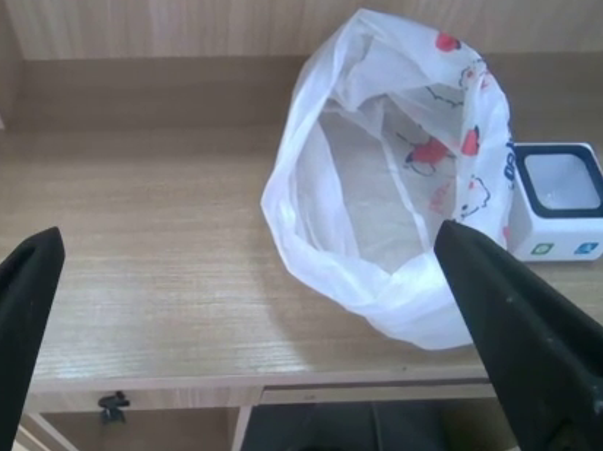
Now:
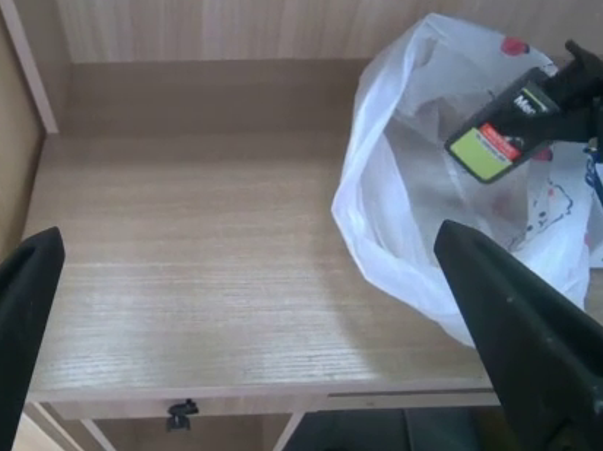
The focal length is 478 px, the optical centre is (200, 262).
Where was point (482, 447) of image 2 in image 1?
[449, 443]
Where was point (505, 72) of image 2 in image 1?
[440, 68]
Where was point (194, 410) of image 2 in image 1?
[125, 403]
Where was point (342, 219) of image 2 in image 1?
[271, 213]
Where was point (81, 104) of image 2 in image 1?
[29, 101]
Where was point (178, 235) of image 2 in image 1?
[115, 230]
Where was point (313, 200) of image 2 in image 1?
[252, 195]
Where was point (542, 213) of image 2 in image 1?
[464, 206]
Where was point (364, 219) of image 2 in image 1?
[296, 213]
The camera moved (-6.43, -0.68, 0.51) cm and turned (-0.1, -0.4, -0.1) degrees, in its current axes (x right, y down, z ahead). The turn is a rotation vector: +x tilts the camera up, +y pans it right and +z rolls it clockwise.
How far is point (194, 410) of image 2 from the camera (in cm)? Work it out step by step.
Match in image 1: (125, 403)
Lens distortion: small
With the camera's turn undone = (125, 403) rotated by (0.1, 0.4, 0.1) degrees = (128, 402)
Shift in x = 128 - 194 = -66 px
Pixels from centre = 128 - 200 = -72 px
Depth = (focal length * move right - pixels from centre * move ahead) / shift = (478 * (-6.43) - (-72) * 0.51) / (-66) = (-3073.54 - (-36.72)) / (-66) = -3036.82 / (-66) = 46.0 cm
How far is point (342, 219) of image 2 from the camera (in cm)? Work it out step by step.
Match in image 1: (271, 213)
Lens distortion: small
With the camera's turn undone = (271, 213) rotated by (0.1, 0.4, 0.1) degrees = (275, 212)
Shift in x = 275 - 342 = -67 px
Pixels from centre = 275 - 200 = 75 px
Depth = (focal length * move right - pixels from centre * move ahead) / shift = (478 * (-6.43) - 75 * 0.51) / (-67) = (-3073.54 - 38.25) / (-67) = -3111.79 / (-67) = 46.4 cm
